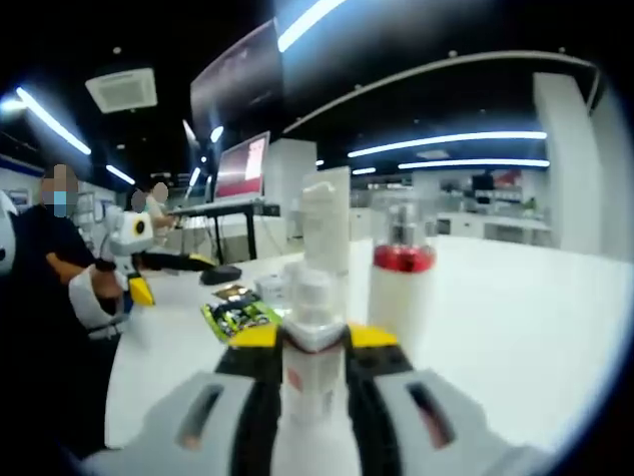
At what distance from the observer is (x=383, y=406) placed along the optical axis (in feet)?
0.155

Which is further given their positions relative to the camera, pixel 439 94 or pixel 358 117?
pixel 358 117

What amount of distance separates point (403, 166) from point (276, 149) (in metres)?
3.262

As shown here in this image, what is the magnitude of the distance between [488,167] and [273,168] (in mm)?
5267

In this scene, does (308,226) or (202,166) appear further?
(202,166)

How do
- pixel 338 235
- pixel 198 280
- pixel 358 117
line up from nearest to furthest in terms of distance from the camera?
pixel 338 235, pixel 198 280, pixel 358 117

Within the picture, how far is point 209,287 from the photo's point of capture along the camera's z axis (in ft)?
1.315

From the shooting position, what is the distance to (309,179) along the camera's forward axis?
186 mm

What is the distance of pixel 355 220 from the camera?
10.209 ft

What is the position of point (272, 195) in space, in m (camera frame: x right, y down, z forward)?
(-1.001, -0.957, 4.644)

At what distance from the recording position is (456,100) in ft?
7.506

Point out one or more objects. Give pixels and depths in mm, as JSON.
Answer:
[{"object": "tube", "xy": [325, 223], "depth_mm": 173}]

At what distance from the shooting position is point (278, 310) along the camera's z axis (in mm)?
312

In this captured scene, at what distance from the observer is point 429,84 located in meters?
2.120

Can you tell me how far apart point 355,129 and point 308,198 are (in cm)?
482.9

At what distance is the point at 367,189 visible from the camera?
5292 millimetres

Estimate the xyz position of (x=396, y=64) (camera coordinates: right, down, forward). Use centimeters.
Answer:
(102.9, -222.1, 186.6)

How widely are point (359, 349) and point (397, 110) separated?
13.683 feet
